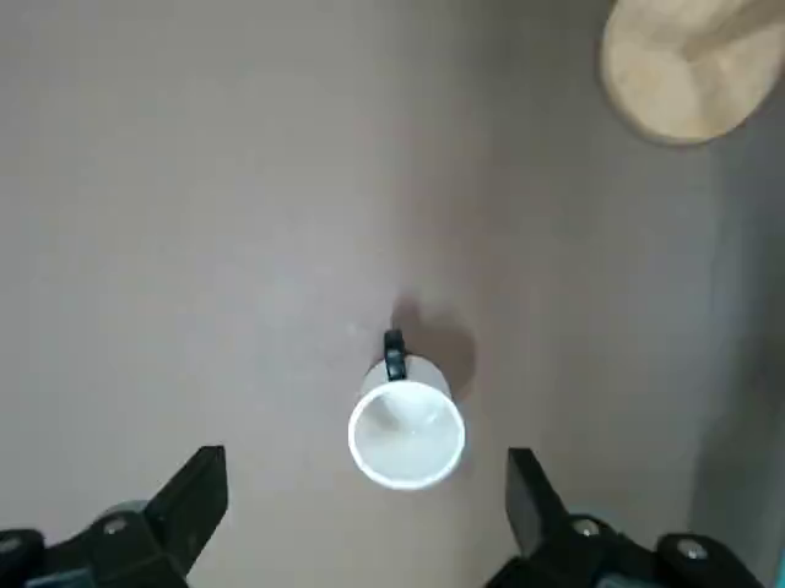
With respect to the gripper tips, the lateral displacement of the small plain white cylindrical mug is 1.6 centimetres right.
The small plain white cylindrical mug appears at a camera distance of 47.2 centimetres.
